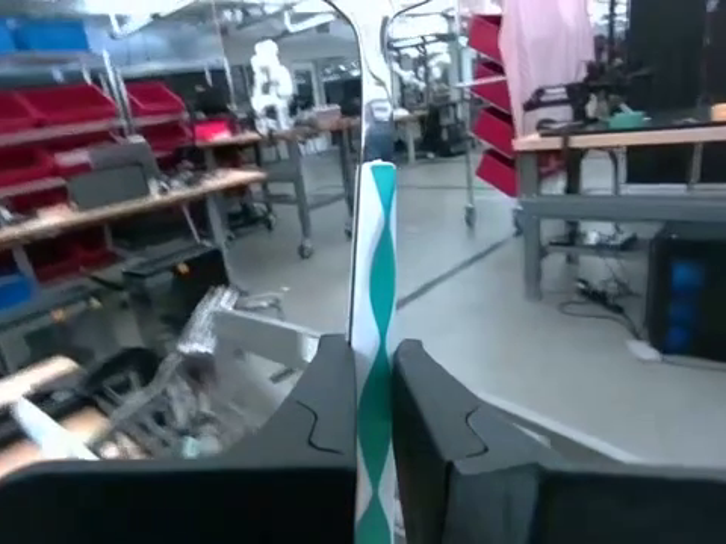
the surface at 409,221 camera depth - 448.8 cm
